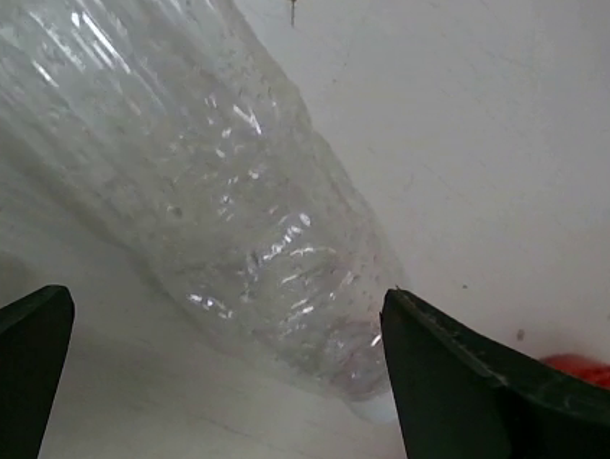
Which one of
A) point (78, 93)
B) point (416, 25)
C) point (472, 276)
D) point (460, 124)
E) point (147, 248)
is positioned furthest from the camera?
point (472, 276)

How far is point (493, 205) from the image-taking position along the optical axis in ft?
0.863

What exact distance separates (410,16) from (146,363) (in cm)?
15.8

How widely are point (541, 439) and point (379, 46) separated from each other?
0.164 metres

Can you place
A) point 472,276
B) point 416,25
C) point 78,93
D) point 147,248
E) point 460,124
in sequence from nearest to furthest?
point 78,93, point 147,248, point 416,25, point 460,124, point 472,276

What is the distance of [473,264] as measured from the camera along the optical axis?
26.8 centimetres

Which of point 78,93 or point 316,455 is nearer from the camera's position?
point 78,93

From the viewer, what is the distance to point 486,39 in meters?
0.234

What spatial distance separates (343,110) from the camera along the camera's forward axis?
20.7 centimetres

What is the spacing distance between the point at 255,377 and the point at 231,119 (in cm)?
10.3

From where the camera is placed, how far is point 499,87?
0.802 ft

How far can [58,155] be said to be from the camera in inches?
6.31

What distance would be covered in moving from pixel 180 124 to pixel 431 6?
10.7 centimetres

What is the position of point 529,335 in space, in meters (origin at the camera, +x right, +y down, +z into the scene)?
(0.116, 0.055, 0.305)

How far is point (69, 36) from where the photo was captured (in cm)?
15.4

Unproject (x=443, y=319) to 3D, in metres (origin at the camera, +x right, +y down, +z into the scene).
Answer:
(0.029, 0.019, 0.122)

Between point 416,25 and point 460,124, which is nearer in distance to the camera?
point 416,25

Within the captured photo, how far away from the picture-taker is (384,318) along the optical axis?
15.2 centimetres

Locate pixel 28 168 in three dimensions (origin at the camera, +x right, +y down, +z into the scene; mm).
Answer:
(-81, -18, 157)

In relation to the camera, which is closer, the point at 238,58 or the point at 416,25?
the point at 238,58

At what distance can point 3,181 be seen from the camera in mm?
156

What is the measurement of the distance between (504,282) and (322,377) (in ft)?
0.342

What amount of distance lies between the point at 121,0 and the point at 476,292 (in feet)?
0.656
